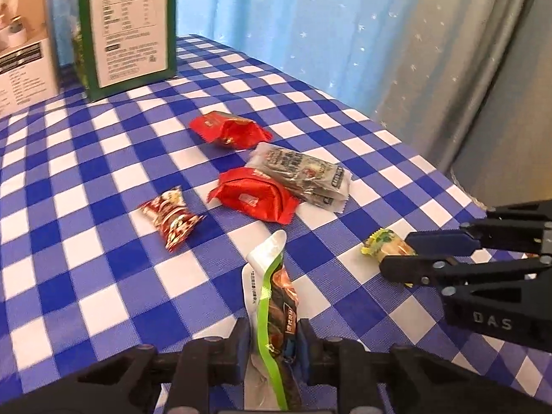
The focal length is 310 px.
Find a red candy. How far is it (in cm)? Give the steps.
Pixel: (249, 191)
Edge pixels: (218, 181), (295, 207)
Apparent span = √((295 − 218)² + (207 − 181)²) = 81 px
True span ≈ 6.0 cm
Depth = focal length × true span / apparent span = 310 × 6.0 / 81 = 23.0 cm
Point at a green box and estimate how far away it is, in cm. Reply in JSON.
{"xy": [128, 22], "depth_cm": 26.6}
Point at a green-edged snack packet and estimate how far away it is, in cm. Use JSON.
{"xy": [270, 297], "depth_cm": 15.1}
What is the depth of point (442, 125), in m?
0.974
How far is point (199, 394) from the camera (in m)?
0.068
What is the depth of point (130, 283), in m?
0.183
